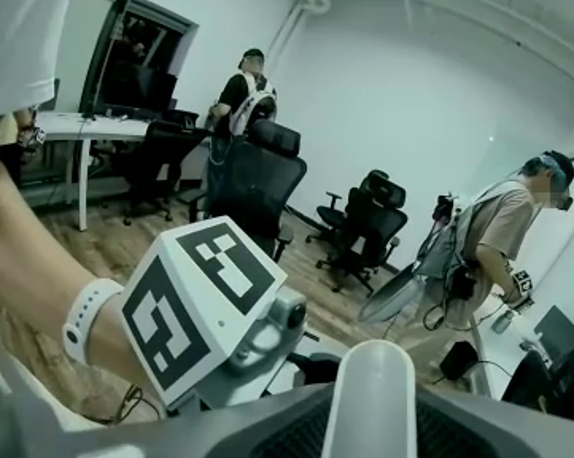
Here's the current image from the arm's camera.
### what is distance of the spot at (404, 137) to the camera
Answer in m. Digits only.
2.67

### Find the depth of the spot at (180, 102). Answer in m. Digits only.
2.55

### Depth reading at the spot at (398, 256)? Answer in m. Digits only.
2.91

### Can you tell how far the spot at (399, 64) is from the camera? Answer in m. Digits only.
2.56

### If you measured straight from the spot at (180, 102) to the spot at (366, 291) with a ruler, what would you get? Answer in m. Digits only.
2.82

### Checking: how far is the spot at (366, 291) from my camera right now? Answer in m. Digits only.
2.42

